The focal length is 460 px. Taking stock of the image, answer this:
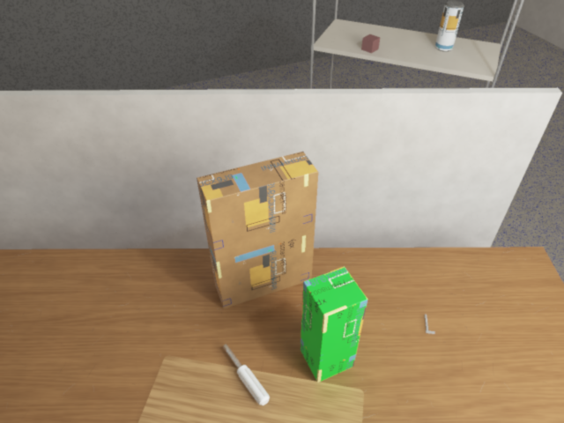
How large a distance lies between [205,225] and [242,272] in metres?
0.115

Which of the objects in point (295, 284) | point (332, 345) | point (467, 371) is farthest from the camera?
point (295, 284)

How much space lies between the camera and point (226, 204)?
70.5 centimetres

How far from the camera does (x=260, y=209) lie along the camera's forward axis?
74.0 cm

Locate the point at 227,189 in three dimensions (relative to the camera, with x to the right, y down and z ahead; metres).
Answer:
(-0.084, -0.035, 0.704)

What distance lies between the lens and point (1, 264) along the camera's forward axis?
0.962 m

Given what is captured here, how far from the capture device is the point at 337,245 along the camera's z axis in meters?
1.265

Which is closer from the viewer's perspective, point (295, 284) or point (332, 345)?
point (332, 345)

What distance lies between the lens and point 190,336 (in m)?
0.838

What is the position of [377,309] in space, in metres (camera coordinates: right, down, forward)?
(0.184, 0.189, 0.877)

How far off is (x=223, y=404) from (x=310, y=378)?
15.1 cm

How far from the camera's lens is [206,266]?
3.137ft

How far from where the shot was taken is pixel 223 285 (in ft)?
2.731

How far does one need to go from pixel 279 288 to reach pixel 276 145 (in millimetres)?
326

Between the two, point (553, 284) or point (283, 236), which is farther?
point (553, 284)

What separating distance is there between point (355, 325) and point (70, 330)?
1.740ft

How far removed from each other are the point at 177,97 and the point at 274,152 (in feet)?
0.803

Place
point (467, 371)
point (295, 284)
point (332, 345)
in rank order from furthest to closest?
point (295, 284), point (467, 371), point (332, 345)

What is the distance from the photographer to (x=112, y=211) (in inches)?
46.12

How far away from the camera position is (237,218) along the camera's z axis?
2.408 ft

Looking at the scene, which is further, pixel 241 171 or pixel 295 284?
pixel 295 284

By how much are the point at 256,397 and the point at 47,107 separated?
725 millimetres

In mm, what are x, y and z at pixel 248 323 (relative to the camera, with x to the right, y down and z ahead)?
(-62, 210, 856)
